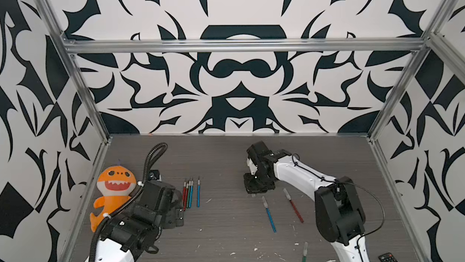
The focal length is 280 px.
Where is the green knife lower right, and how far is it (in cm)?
(305, 251), 90.2 cm
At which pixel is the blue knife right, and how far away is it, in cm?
(271, 220), 98.6 cm
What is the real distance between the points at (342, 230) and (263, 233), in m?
0.366
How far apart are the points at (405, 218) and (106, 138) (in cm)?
125.2
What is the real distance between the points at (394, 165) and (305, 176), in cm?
68.5
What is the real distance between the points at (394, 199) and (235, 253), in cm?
64.7
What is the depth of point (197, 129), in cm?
124.4
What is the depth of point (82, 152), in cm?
110.8
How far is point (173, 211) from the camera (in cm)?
70.9
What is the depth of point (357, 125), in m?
1.232
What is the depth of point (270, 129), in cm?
126.3
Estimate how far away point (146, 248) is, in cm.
53.7
